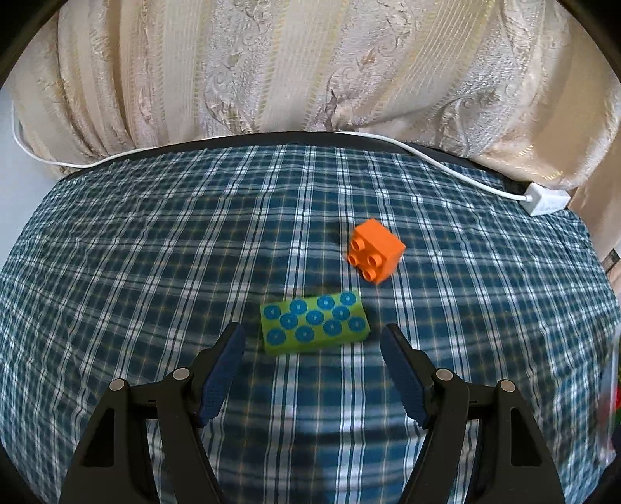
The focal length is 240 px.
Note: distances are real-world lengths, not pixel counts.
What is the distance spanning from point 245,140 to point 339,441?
1.151 ft

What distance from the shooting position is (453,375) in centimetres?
6.9

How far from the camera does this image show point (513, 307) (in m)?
0.150

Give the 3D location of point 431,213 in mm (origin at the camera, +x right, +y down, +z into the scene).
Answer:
(121, -49, 215)

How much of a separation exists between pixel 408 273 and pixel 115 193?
0.356 meters

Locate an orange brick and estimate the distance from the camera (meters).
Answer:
[375,249], 0.145 meters

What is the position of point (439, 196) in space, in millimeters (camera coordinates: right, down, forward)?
(145, -75, 234)

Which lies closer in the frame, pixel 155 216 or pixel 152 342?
pixel 152 342

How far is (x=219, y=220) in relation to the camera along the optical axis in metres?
0.199

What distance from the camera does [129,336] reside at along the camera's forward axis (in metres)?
0.128

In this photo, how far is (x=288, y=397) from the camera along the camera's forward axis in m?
0.115

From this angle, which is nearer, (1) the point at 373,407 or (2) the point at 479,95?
(1) the point at 373,407

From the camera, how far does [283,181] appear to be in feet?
0.764

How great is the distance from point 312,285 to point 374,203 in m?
0.111

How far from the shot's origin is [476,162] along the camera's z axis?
0.278 meters

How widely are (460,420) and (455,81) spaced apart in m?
0.302

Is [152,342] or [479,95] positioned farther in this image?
[479,95]

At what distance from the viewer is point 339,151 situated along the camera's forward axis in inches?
11.05
